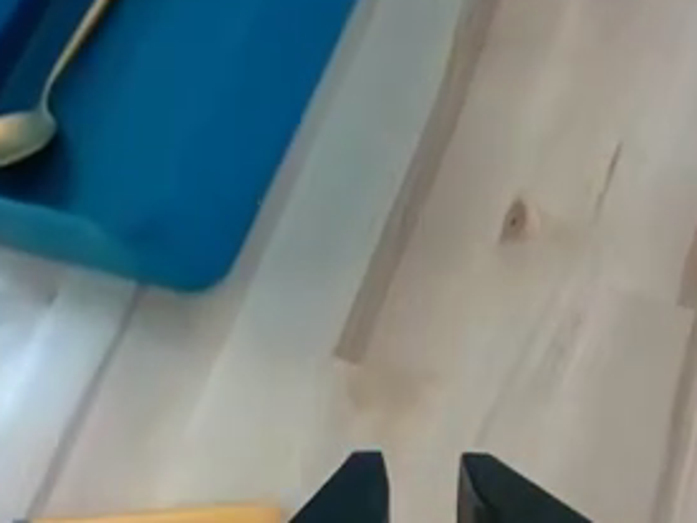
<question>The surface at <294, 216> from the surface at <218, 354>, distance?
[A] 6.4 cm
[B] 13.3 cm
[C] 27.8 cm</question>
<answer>A</answer>
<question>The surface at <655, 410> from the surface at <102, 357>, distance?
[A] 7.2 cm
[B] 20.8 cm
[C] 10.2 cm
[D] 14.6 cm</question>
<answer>B</answer>
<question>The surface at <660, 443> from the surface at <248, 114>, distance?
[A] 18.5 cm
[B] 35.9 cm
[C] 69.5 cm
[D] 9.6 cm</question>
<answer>A</answer>
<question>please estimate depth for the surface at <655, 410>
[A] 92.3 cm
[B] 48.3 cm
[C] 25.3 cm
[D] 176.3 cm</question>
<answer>C</answer>
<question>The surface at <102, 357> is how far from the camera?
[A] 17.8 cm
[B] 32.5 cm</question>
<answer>B</answer>
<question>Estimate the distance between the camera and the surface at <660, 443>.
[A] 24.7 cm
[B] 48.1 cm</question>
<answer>A</answer>
